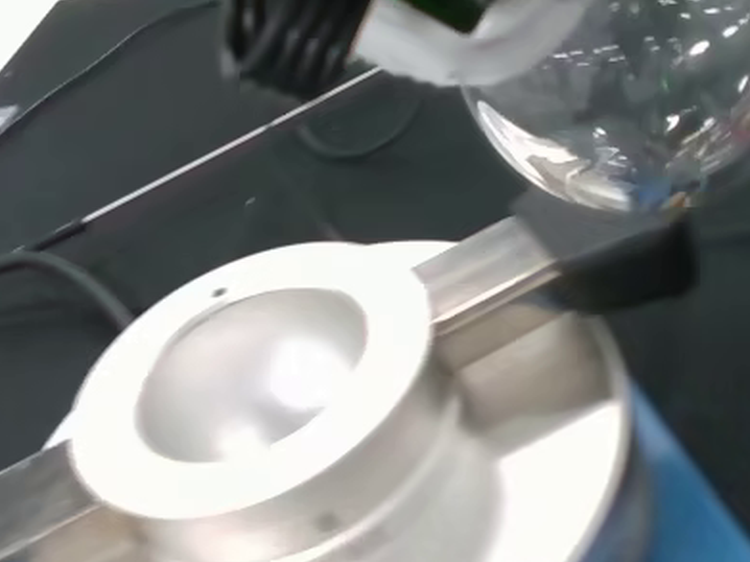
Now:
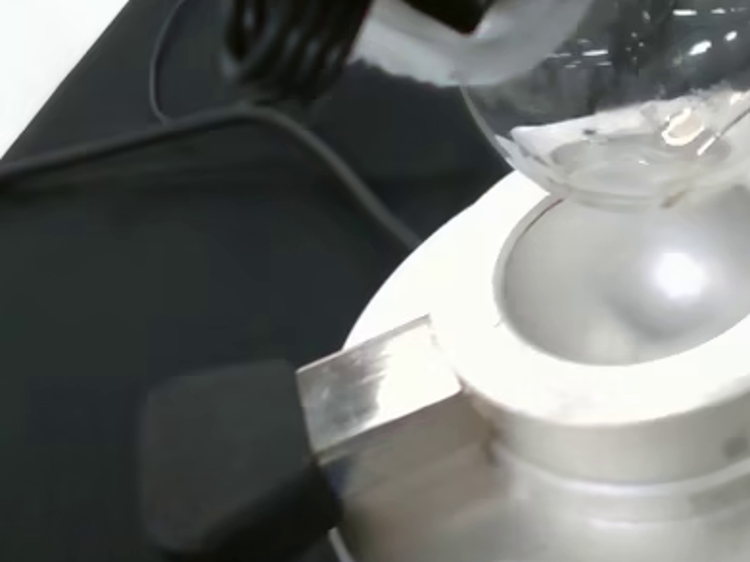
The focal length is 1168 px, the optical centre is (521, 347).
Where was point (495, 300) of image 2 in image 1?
[135, 415]
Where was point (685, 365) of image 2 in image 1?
[278, 456]
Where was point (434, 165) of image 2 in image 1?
hidden
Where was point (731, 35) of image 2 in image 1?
moved
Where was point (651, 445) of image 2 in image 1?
[252, 529]
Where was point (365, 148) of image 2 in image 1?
[137, 282]
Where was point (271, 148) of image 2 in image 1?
[49, 288]
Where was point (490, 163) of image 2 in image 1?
hidden
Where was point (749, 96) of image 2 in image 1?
moved
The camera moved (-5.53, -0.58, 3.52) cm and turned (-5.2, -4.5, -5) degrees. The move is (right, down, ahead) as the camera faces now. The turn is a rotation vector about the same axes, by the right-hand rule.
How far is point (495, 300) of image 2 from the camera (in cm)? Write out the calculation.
Match in image 1: (135, 415)
Lens distortion: small
Corrected for the turn = (135, 415) rotated by (5.2, 4.5, 5) degrees = (235, 279)
Disparity in x = 235 - 495 = -260 px
Pixels from centre = 235 - 521 = -286 px
Depth = (focal length · move right - pixels from centre · move ahead) / disparity = (1168 · (-5.53) - (-286) · 3.52) / (-260) = (-6459.04 - (-1006.72)) / (-260) = -5452.32 / (-260) = 21.0 cm
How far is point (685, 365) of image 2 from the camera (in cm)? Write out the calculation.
Match in image 1: (278, 456)
Lens distortion: small
Corrected for the turn = (278, 456) rotated by (5.2, 4.5, 5) degrees = (369, 332)
Disparity in x = 369 - 685 = -316 px
Pixels from centre = 369 - 521 = -152 px
Depth = (focal length · move right - pixels from centre · move ahead) / disparity = (1168 · (-5.53) - (-152) · 3.52) / (-316) = (-6459.04 - (-535.04)) / (-316) = -5924 / (-316) = 18.7 cm
